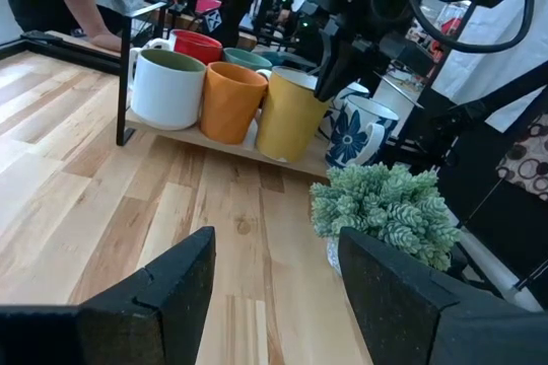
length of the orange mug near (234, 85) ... 12.1 centimeters
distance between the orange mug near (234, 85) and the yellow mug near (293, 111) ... 9.0 centimeters
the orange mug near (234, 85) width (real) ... 7.6 centimeters
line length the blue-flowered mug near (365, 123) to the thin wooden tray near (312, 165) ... 10.4 centimeters
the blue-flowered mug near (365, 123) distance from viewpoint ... 47.2 centimeters
